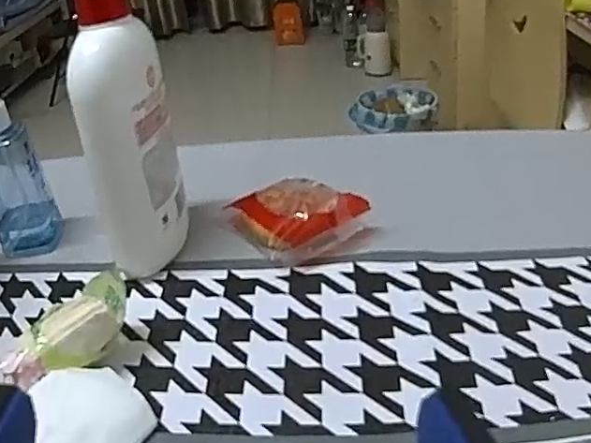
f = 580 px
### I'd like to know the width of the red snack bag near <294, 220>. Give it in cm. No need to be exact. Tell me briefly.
The real-world width of the red snack bag near <294, 220> is close to 7 centimetres.

